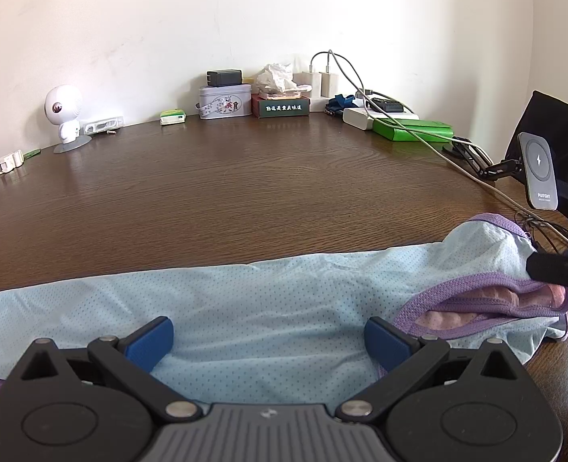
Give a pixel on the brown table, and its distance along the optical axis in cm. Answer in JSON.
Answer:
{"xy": [250, 193], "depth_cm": 28.4}

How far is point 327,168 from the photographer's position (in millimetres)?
342

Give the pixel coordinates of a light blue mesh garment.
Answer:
(271, 298)

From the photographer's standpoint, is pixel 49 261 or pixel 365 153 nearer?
pixel 49 261

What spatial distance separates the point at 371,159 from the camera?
377 mm

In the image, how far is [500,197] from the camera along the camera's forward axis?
0.314 m

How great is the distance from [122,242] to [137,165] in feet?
0.586

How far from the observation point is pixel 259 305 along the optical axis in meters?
0.159

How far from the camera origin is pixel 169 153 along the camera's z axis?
15.16 inches

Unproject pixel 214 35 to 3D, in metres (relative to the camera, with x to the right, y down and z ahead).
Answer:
(-0.138, -0.406, 0.516)

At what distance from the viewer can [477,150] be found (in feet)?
1.286

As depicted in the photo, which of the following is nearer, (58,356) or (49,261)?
(58,356)

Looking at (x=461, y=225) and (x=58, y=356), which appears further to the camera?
(x=461, y=225)

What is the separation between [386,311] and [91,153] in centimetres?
48.8

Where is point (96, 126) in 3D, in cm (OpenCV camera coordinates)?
(-37.4, -21.8, 49.6)

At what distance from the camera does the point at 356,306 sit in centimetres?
15.6

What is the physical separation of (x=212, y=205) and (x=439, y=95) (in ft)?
2.552

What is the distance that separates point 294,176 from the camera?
0.319 meters

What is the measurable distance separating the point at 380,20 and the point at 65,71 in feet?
2.355
